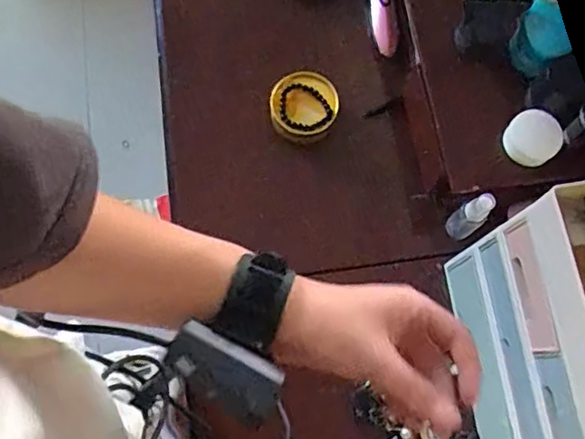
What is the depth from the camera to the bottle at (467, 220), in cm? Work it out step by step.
Edges: (449, 236), (494, 196)
True size across the view ≈ 6.8 cm
Size in pixels = √((494 − 449)² + (236 − 196)²) = 60 px
Focal length ≈ 580 px
Distance = focal length × true size / size in pixels = 580 × 6.8 / 60 = 65.7 cm
